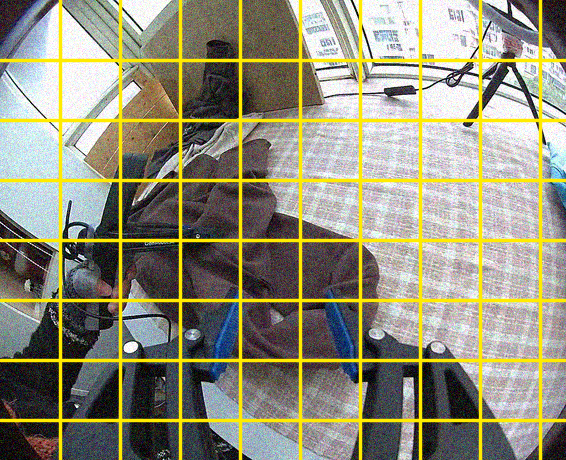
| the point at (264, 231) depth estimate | 0.285 m |
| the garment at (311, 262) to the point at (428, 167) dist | 0.216 m |
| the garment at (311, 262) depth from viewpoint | 0.255 m |
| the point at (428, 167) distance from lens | 0.249 m |
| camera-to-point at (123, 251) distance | 0.177 m |
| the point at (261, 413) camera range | 0.196 m |
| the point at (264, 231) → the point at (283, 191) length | 0.091 m |
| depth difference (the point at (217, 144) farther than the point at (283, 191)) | 0.136 m |
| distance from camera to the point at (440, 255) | 0.196 m |
